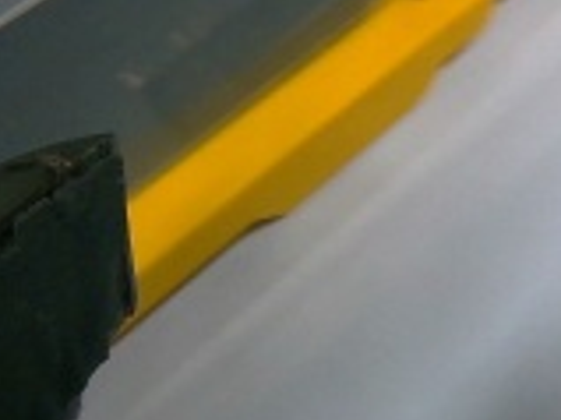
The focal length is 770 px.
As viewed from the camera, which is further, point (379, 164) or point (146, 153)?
point (379, 164)

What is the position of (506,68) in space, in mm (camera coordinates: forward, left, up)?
(198, -61, 38)

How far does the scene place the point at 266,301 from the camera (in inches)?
7.07

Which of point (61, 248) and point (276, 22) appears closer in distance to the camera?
point (61, 248)

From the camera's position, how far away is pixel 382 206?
7.30 inches

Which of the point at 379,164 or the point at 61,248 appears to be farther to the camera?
the point at 379,164

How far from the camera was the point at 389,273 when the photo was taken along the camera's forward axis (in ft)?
0.581

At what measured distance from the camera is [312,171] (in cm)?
18.2

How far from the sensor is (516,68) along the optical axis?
0.647ft

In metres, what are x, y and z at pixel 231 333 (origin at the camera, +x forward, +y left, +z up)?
(0.178, 0.010, -0.027)

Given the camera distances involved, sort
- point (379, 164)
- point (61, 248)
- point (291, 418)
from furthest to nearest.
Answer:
point (379, 164), point (291, 418), point (61, 248)

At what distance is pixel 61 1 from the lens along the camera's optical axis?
120mm

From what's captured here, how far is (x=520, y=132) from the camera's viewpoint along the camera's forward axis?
188 mm

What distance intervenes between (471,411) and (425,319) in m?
0.022

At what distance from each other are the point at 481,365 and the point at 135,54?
0.309 feet

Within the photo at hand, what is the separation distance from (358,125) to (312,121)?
0.051 ft

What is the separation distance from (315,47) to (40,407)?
0.372 ft

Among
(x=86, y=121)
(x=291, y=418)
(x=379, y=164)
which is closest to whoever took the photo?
(x=86, y=121)

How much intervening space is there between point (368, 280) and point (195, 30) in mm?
69

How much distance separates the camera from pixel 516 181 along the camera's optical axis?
18.2 centimetres

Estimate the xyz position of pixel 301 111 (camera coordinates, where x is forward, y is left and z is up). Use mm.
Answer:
(173, -5, 22)

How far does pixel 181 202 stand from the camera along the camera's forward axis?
0.546 feet
